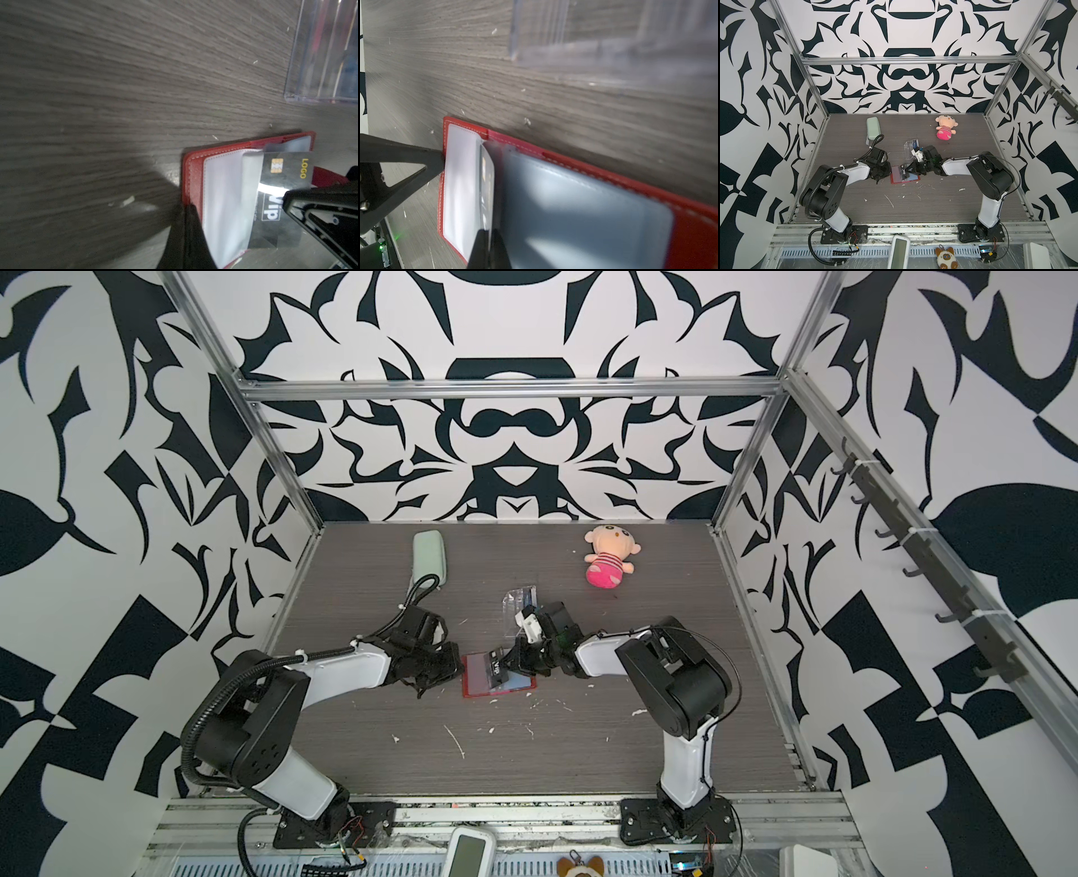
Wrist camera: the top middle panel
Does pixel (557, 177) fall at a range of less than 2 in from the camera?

No

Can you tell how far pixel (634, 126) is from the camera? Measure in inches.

2.8 in

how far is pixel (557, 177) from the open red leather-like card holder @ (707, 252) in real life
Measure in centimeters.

4.5 cm

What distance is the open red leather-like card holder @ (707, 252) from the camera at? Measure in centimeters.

6.5 cm

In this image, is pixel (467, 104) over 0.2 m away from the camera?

No

